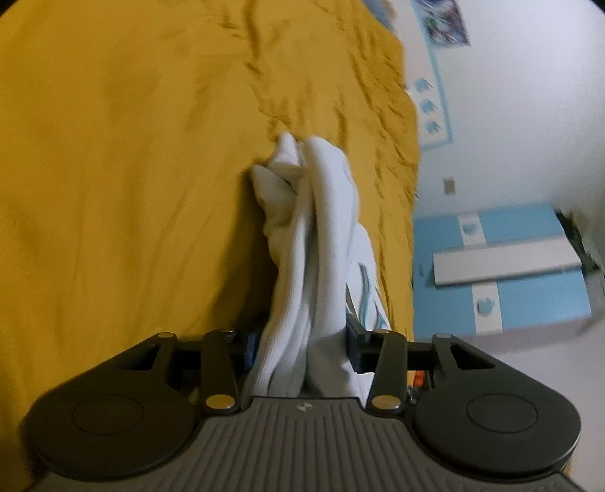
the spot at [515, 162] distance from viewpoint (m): 1.65
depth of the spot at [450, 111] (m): 1.55
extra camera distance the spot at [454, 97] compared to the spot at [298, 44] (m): 1.22
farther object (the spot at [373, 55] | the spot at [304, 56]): spot at [373, 55]
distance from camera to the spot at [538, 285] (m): 1.44
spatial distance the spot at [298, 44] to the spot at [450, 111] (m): 1.78
